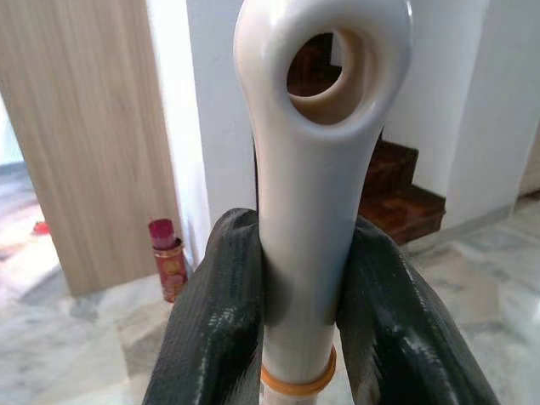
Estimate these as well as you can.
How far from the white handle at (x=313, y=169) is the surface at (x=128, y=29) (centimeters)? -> 115.4
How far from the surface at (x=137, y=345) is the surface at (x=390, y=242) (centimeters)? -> 112.4
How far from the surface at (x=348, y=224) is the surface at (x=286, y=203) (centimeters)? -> 1.4
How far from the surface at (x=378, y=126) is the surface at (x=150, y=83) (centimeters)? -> 115.4
